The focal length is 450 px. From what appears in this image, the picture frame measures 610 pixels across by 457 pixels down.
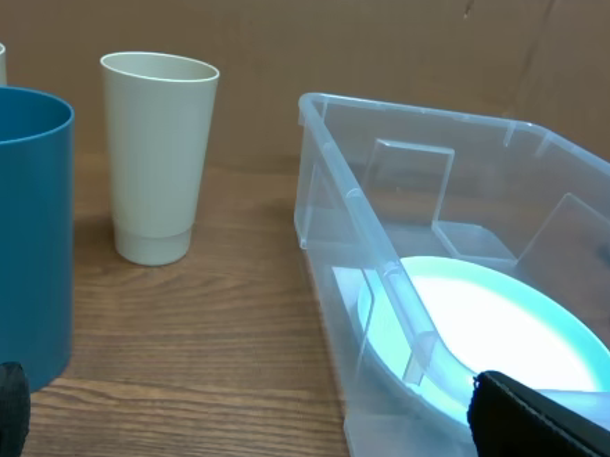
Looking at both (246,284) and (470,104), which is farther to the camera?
(470,104)

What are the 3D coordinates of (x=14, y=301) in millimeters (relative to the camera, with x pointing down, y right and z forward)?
(37, -149, 214)

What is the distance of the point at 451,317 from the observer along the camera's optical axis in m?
0.372

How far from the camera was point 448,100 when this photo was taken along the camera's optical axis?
0.606m

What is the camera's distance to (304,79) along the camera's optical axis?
0.562m

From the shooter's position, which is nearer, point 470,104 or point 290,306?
point 290,306

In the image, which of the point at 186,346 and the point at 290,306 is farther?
the point at 290,306

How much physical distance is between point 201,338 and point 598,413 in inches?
9.39

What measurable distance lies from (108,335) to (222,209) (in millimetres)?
221

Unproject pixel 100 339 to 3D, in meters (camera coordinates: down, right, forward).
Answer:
(0.079, -0.144, 0.302)

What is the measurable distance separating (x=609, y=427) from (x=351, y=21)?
486 millimetres

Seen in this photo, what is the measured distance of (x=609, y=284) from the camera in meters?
0.421

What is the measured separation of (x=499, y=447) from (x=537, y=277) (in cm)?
45.6

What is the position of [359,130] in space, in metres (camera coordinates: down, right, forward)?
(-0.104, 0.057, 0.489)

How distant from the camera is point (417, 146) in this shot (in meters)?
0.503

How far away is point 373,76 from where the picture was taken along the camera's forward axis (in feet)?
1.884

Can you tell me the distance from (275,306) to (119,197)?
15.7 centimetres

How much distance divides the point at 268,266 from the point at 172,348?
0.445 ft

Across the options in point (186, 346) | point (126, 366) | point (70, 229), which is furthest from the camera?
point (186, 346)

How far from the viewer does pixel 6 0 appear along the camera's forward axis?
46.5 centimetres

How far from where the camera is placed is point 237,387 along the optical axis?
29.5cm

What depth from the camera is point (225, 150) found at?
598mm

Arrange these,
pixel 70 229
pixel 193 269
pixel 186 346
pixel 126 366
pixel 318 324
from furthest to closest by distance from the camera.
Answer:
pixel 193 269 → pixel 318 324 → pixel 186 346 → pixel 126 366 → pixel 70 229
